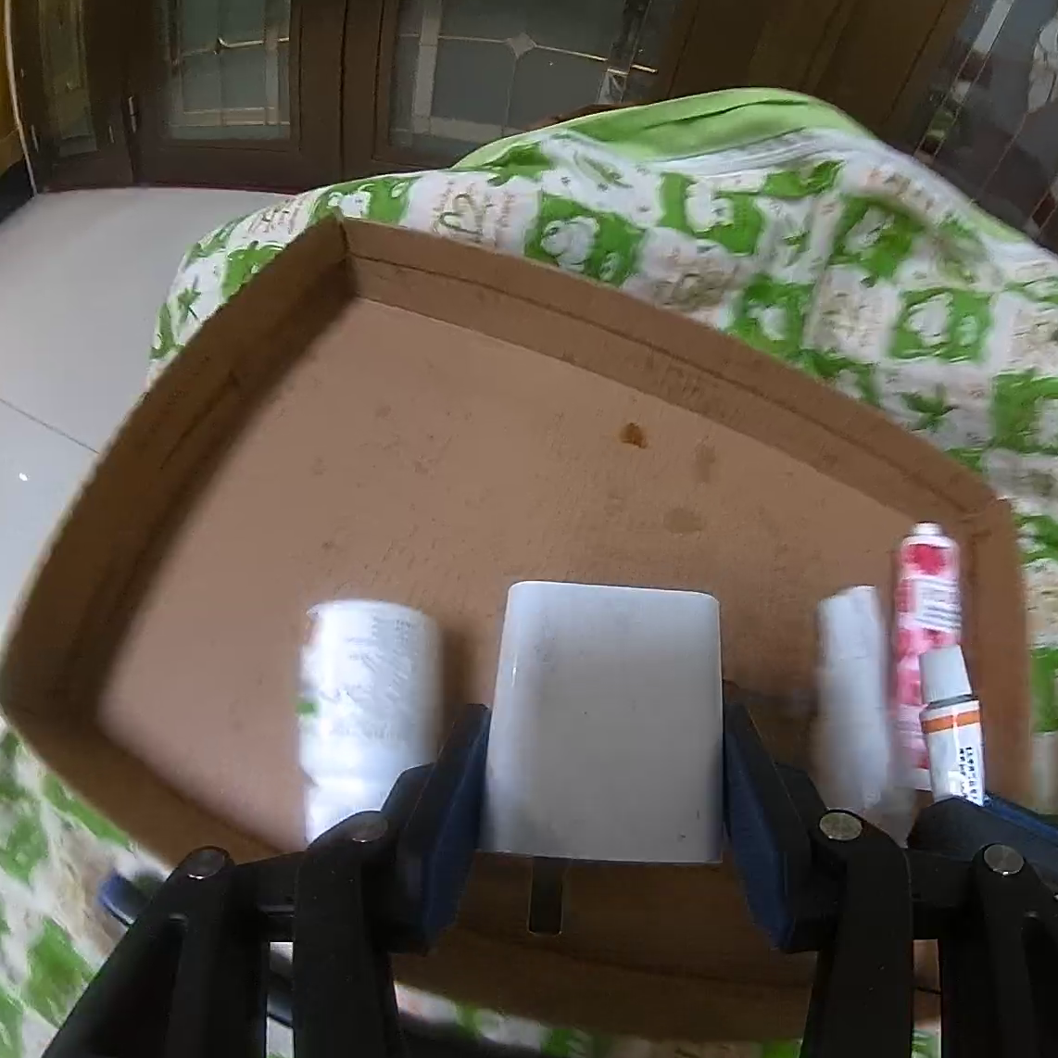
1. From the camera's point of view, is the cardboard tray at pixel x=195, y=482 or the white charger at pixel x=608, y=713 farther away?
the cardboard tray
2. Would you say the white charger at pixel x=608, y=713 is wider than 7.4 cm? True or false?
false
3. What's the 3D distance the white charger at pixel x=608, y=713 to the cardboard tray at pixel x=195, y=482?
roughly 15.1 cm
